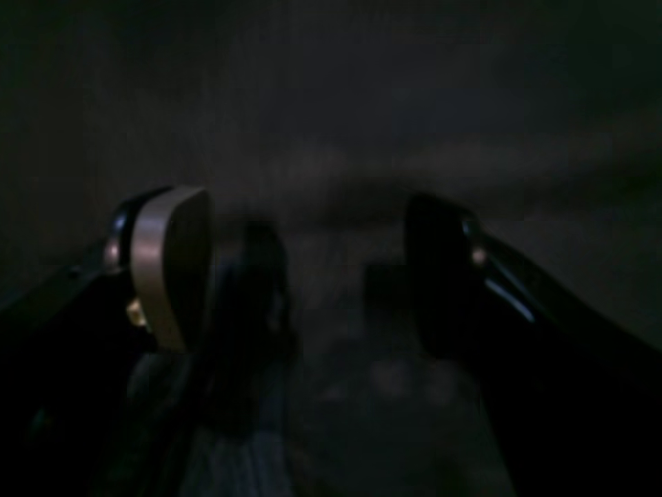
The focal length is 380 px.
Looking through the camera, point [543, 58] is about 0.149m away.
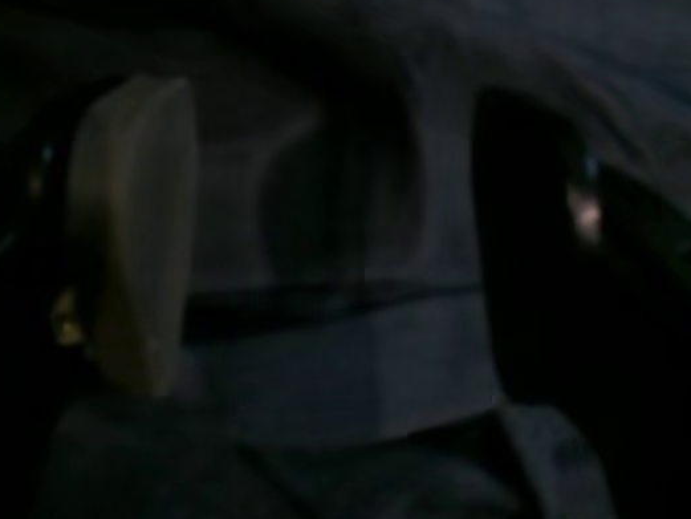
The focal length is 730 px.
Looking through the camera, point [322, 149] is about 0.160m away.
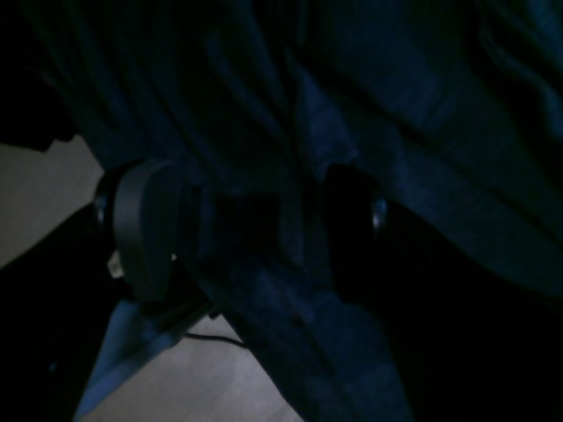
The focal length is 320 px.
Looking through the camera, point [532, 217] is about 0.148m away.
